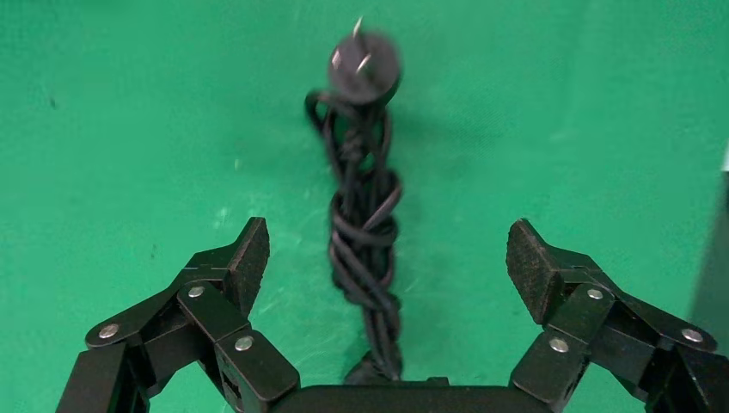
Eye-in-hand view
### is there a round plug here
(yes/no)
Yes

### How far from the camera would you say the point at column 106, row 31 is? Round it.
Approximately 18cm

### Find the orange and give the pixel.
Not in frame

